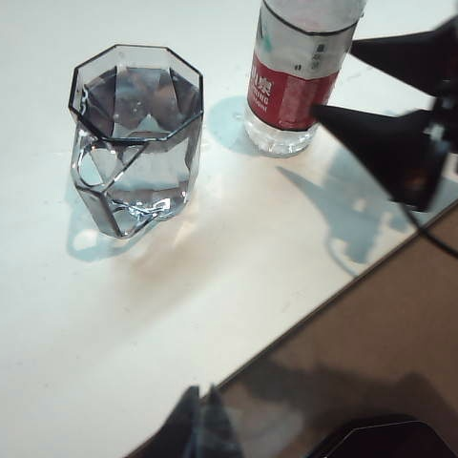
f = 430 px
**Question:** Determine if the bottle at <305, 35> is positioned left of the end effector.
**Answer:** no

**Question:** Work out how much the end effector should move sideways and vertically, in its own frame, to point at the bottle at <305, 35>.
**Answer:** 1.8 in right / 2.1 in up

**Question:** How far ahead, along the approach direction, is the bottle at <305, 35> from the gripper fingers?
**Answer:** 9.3 in

